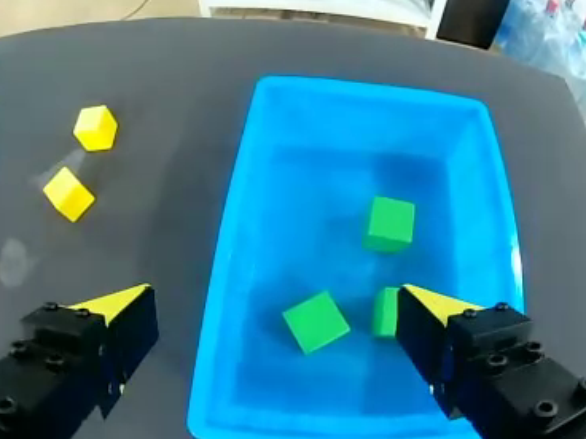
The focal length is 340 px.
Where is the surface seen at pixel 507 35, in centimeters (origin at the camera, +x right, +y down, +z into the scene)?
(103.7, -83.5, 118.7)

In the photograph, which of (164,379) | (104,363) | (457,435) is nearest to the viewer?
(104,363)

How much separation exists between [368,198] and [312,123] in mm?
72

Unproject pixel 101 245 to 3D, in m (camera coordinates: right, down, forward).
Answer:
(-0.158, 0.026, 0.247)

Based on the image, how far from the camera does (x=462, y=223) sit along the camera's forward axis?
0.752ft

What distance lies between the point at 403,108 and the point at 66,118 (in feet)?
1.133

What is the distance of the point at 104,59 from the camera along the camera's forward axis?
0.338 m

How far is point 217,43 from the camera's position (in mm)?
339

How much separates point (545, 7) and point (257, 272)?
165.9 centimetres

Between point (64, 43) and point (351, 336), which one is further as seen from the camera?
point (64, 43)

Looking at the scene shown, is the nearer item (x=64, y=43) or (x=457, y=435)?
(x=457, y=435)

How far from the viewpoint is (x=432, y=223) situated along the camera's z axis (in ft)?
0.808

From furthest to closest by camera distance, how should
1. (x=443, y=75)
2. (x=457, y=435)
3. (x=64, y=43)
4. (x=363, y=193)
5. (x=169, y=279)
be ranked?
(x=64, y=43) → (x=443, y=75) → (x=363, y=193) → (x=169, y=279) → (x=457, y=435)

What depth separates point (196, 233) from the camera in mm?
252

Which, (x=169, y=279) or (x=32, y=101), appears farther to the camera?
(x=32, y=101)

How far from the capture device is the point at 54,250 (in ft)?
0.800

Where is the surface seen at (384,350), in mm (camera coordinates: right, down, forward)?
(62, 91, 212)

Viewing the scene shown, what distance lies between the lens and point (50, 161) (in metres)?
0.281

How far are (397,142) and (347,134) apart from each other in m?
0.040

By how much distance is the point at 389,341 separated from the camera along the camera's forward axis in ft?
0.704

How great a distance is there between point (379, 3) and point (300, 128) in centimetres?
139.2

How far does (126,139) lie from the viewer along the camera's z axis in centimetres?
28.8

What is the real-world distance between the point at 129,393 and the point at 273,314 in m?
0.125
